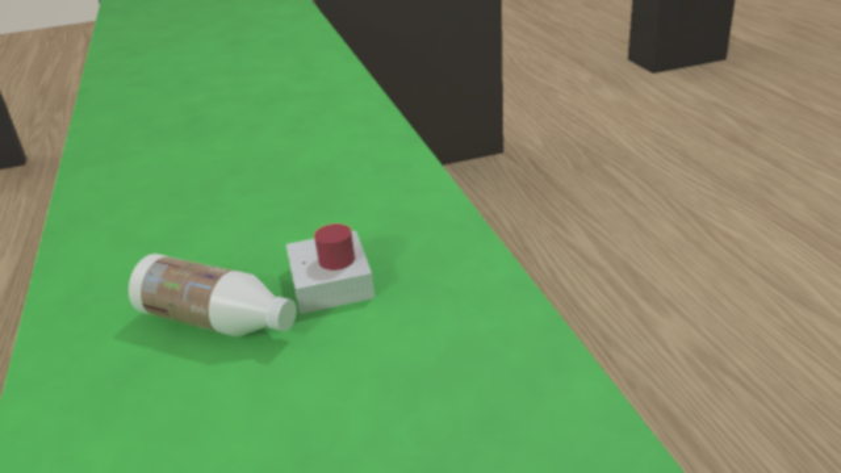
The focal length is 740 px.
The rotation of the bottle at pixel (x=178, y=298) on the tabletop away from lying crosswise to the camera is 24°.
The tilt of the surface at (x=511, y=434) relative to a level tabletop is 0°.
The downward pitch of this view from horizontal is 32°.
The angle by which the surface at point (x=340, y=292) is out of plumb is 0°.
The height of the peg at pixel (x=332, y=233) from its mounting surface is 3 cm.
